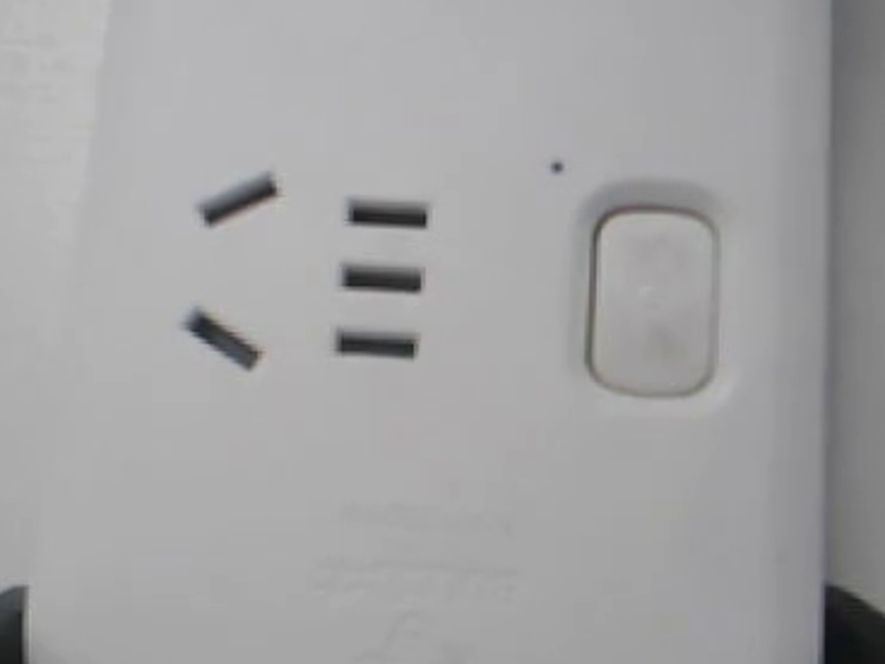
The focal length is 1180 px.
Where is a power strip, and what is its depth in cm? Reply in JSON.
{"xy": [429, 561], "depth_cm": 10.2}
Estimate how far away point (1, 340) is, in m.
0.142
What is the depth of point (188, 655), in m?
0.100
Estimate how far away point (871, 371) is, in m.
0.137
